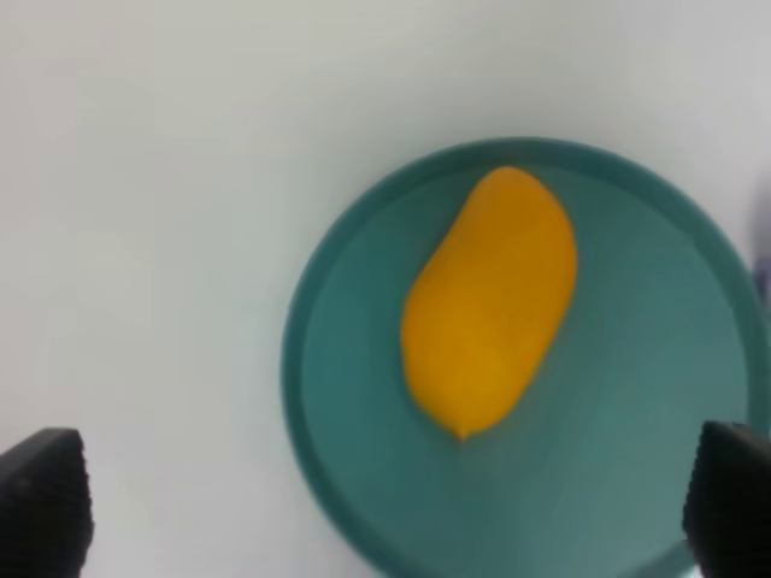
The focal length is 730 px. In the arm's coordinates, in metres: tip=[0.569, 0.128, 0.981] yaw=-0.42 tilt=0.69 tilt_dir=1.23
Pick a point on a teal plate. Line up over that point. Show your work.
Teal plate: at (651, 290)
Spot straight below the gripper: (407, 497)
Error right in the image ≈ 0.116 m
Error up in the image ≈ 0.095 m
Image right, in the arm's axes = (cos(yaw), sin(yaw)) = (cos(-0.42), sin(-0.42)) = (0.913, -0.408)
Image up, in the arm's axes = (-sin(yaw), cos(yaw)) = (0.408, 0.913)
Move = error right * image right + error up * image up = 0.116 * (0.913, -0.408) + 0.095 * (0.408, 0.913) = (0.145, 0.039) m
Goal = tip + move = (0.569, 0.128) + (0.145, 0.039) = (0.714, 0.167) m
Distance to move = sqrt(0.145^2 + 0.039^2) = 0.150 m
Lined up to begin with (within 0.02 m)? 0.150 >= 0.02, so no
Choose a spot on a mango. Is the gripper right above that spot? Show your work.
Mango: at (488, 302)
Spot straight below the gripper: (407, 497)
Error right in the image ≈ 0.033 m
Error up in the image ≈ 0.074 m
Image right, in the arm's axes = (cos(yaw), sin(yaw)) = (cos(-0.42), sin(-0.42)) = (0.913, -0.408)
Image up, in the arm's axes = (-sin(yaw), cos(yaw)) = (0.408, 0.913)
Move = error right * image right + error up * image up = 0.033 * (0.913, -0.408) + 0.074 * (0.408, 0.913) = (0.060, 0.054) m
Goal = tip + move = (0.569, 0.128) + (0.060, 0.054) = (0.629, 0.182) m
Distance to move = sqrt(0.060^2 + 0.054^2) = 0.081 m
Lined up (within 0.02 m)? 0.081 >= 0.02, so no
